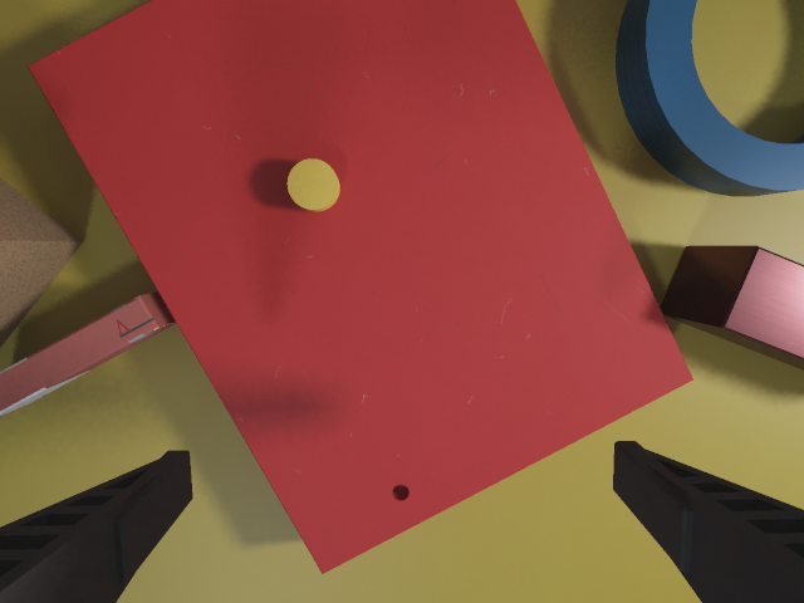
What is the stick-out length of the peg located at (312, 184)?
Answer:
About 1 cm
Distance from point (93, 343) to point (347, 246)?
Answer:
About 9 cm
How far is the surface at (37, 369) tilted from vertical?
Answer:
About 90 degrees
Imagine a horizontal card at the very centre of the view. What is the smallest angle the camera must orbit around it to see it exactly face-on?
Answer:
About 6 degrees
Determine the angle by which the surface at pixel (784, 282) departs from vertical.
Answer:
About 90 degrees
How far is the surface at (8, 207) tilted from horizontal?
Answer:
About 90 degrees
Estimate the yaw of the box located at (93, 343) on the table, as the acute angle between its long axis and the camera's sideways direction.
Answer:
About 28 degrees
